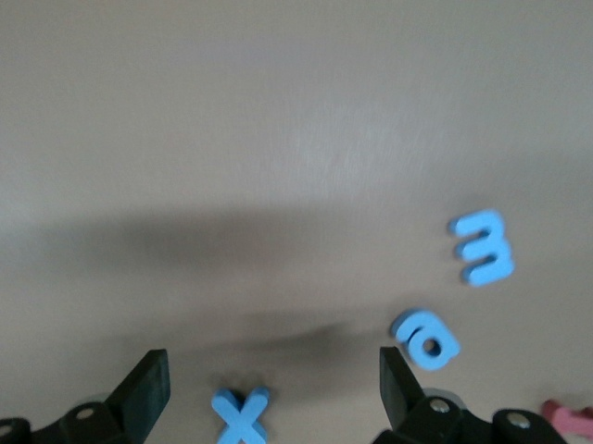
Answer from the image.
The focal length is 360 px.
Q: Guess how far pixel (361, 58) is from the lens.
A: 7 in
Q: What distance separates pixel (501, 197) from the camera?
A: 7 in
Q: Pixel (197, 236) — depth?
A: 7 in
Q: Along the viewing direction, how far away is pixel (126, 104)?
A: 7 in
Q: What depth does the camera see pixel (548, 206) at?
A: 7 in
